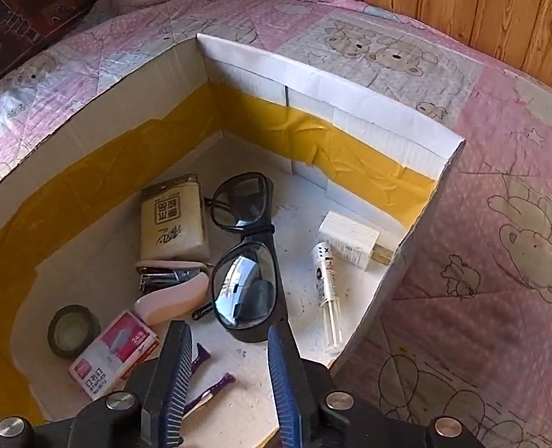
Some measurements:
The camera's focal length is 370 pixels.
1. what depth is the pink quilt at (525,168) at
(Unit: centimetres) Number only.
32.6
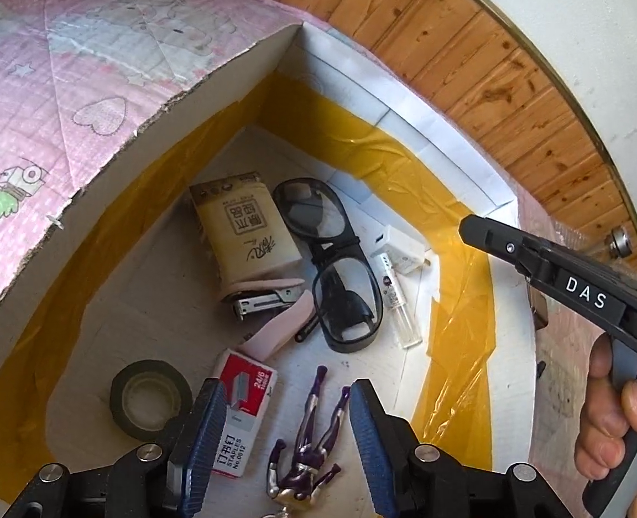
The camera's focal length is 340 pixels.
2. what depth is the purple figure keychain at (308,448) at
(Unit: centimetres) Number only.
18.9
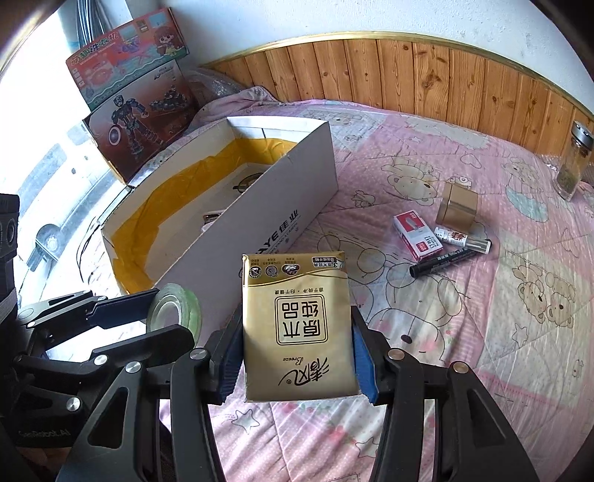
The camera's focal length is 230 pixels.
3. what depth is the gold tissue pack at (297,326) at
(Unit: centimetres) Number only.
9.8
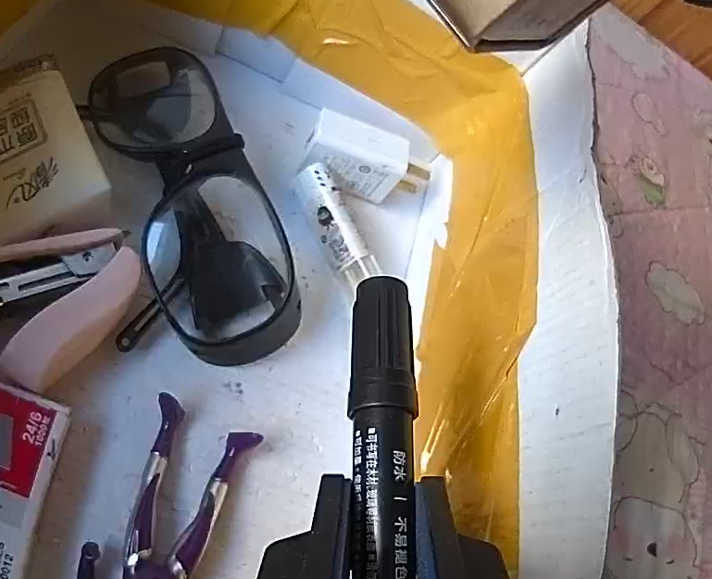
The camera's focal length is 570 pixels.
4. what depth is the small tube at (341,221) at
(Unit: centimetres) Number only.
23.8
